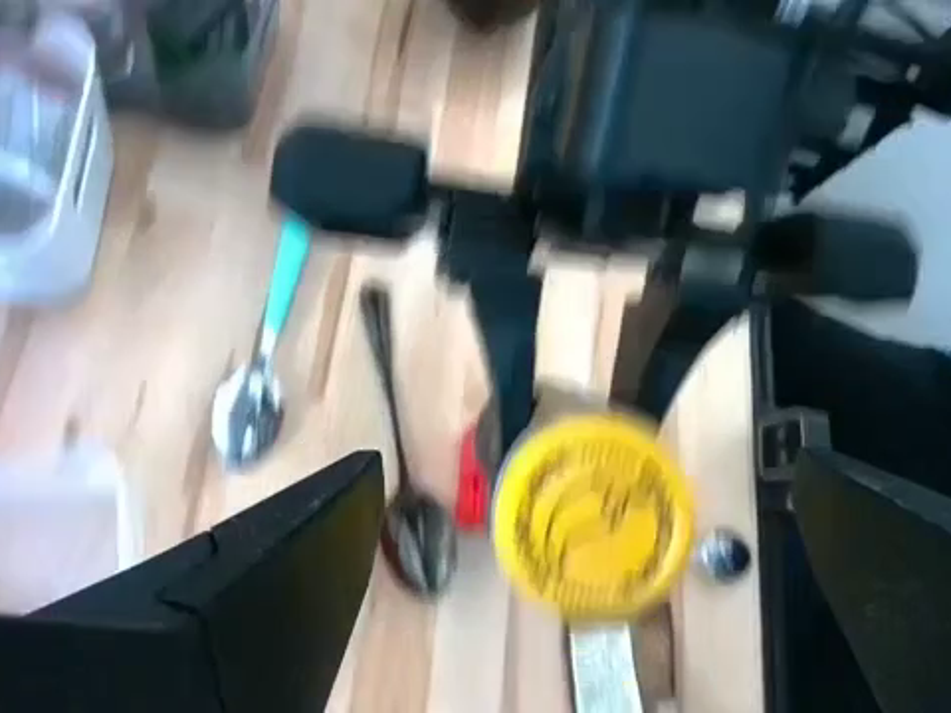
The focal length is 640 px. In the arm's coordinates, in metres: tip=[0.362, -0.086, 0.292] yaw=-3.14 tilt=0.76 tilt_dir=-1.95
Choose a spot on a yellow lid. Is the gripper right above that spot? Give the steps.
Yellow lid: at (595, 498)
Where the gripper would land: (518, 503)
Error right in the picture ≈ 0.017 m
Error up in the picture ≈ 0.001 m
Picture right, in the arm's axes = (cos(yaw), sin(yaw)) = (cos(-3.14), sin(-3.14)) = (-1.000, -0.002)
Picture up, in the arm's axes = (-sin(yaw), cos(yaw)) = (0.002, -1.000)
Move = error right × picture right + error up × picture up = 0.017 × (-1.000, -0.002) + 0.001 × (0.002, -1.000) = (-0.017, -0.001) m
Goal = tip + move = (0.362, -0.086) + (-0.017, -0.001) = (0.345, -0.087) m
Length of the move = √((-0.017)² + (-0.001)²) = 0.017 m
Lined up (within 0.02 m)? 0.017 < 0.02, so yes
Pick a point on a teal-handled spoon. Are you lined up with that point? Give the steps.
Teal-handled spoon: at (246, 412)
Where the gripper would land: (518, 503)
Error right in the picture ≈ -0.086 m
Error up in the picture ≈ 0.079 m
Picture right, in the arm's axes = (cos(yaw), sin(yaw)) = (cos(-3.14), sin(-3.14)) = (-1.000, -0.002)
Picture up, in the arm's axes = (-sin(yaw), cos(yaw)) = (0.002, -1.000)
Move = error right × picture right + error up × picture up = -0.086 × (-1.000, -0.002) + 0.079 × (0.002, -1.000) = (0.086, -0.079) m
Goal = tip + move = (0.362, -0.086) + (0.086, -0.079) = (0.448, -0.165) m
Length of the move = √(0.086² + (-0.079)²) = 0.117 m
Lined up (within 0.02 m)? 0.117 ≥ 0.02, so no
